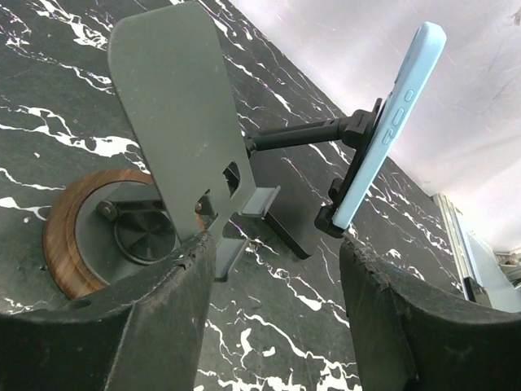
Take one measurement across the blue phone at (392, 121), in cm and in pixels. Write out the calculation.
Physical span: about 14.8 cm
Edge pixels: (344, 229), (436, 24)
Span in the image = sqrt((436 - 344)^2 + (229 - 24)^2) = 225 px
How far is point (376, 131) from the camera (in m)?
0.233
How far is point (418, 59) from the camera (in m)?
0.199
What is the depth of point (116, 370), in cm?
6.2
